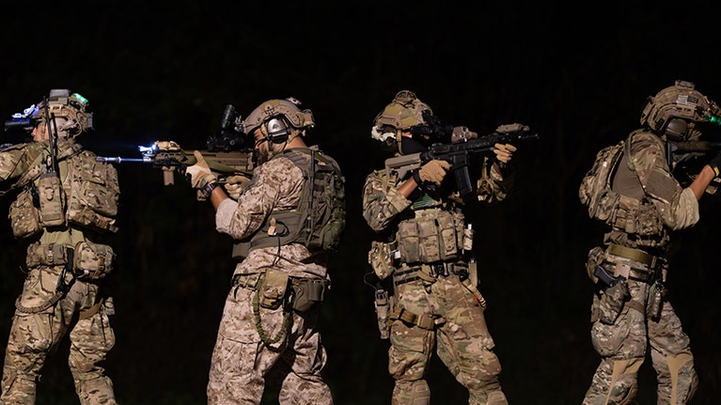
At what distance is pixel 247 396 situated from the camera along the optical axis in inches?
307

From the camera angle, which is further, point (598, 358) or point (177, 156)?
point (598, 358)

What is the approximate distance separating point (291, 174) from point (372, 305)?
7.32 m

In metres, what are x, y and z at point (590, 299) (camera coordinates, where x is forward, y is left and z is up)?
(14.96, -2.70, -1.14)

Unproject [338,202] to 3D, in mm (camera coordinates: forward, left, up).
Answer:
(8073, 137, 0)

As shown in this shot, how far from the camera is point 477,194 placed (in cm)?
804

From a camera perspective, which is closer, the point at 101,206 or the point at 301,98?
the point at 101,206

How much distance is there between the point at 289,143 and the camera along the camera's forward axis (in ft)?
26.6

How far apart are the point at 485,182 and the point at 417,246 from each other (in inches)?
24.1

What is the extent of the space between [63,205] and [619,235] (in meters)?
3.57

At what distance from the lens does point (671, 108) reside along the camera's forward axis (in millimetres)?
7978

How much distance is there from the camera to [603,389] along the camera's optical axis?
7836 mm

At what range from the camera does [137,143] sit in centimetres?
1473

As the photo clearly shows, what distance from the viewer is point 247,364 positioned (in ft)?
25.5

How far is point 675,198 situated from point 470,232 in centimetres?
125

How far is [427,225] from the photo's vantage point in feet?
25.8

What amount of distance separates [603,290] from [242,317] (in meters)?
2.25

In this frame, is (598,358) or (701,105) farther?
(598,358)

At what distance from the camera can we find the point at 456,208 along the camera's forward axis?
8.09 metres

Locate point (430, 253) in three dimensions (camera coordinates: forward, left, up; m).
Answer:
(7.85, -0.43, -0.31)

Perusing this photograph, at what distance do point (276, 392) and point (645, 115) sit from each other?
7444 mm
